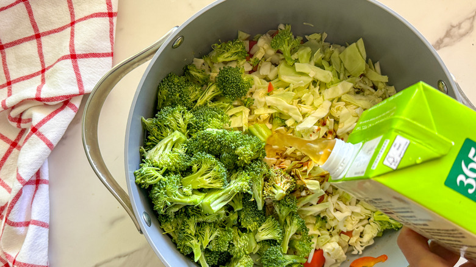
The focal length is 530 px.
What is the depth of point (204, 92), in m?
0.459
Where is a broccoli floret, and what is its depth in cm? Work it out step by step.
Location: (227, 146)
Edges: (187, 140), (265, 152)
Size in pixels = sqrt((265 - 187)^2 + (152 - 140)^2) = 79 px
Actual size: about 6.3 cm
Distance = focal length * actual size / size in pixels = 530 * 6.3 / 79 = 42.3 cm
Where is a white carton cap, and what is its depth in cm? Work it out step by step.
Location: (339, 159)
Edges: (332, 178), (347, 142)
Size in pixels = sqrt((347 - 332)^2 + (178 - 142)^2) = 39 px
Actual size: about 2.4 cm
Distance = focal length * actual size / size in pixels = 530 * 2.4 / 39 = 32.6 cm
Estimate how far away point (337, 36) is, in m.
0.473
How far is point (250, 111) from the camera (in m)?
0.470
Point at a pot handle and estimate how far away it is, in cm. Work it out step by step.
Location: (94, 119)
Edges: (102, 181), (126, 59)
Size in pixels = sqrt((126 - 102)^2 + (181 - 59)^2) = 124 px
Actual size: about 9.6 cm
Distance = focal length * actual size / size in pixels = 530 * 9.6 / 124 = 41.0 cm
